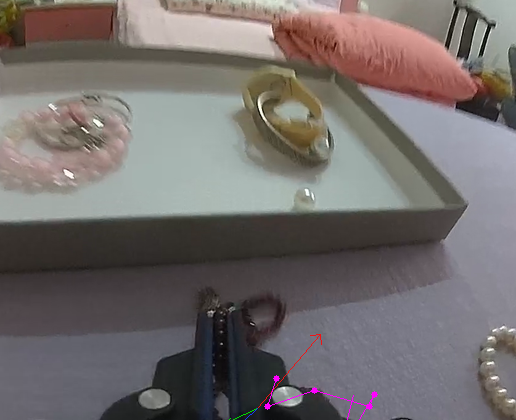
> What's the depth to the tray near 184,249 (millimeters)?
Relative to the camera, the tray near 184,249 sits at a depth of 170 mm.
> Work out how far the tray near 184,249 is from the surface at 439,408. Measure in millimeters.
The distance separating the tray near 184,249 and the surface at 439,408 is roughly 150 mm.
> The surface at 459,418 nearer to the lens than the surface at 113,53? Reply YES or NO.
YES
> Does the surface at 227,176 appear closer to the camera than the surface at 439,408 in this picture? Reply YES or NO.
NO
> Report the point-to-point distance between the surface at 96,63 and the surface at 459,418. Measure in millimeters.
The vector from the surface at 96,63 to the surface at 459,418 has a length of 357 mm.
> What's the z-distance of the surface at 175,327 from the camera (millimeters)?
In camera coordinates, the surface at 175,327 has a depth of 155 mm.
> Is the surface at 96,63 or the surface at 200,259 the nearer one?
Of the surface at 200,259 and the surface at 96,63, the one nearer the lens is the surface at 200,259.
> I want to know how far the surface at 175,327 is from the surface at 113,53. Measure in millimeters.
distance from the surface at 175,327 to the surface at 113,53 is roughly 242 mm
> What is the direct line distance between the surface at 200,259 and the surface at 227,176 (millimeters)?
The distance from the surface at 200,259 to the surface at 227,176 is 75 mm.
